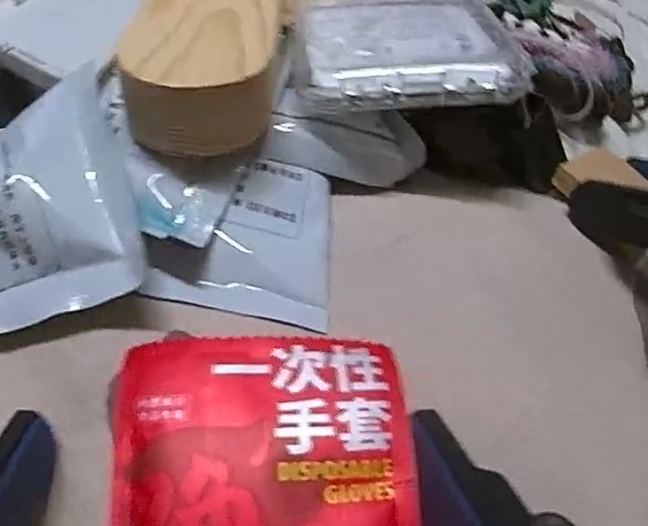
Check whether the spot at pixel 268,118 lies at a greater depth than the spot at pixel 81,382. Yes
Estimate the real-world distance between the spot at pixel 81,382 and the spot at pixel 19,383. 1.6cm
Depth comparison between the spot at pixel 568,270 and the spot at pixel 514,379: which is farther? The spot at pixel 568,270
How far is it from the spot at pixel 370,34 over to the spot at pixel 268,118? 4.9cm
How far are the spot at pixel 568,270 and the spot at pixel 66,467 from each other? 15.2cm
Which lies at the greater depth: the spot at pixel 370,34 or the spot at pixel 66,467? The spot at pixel 370,34
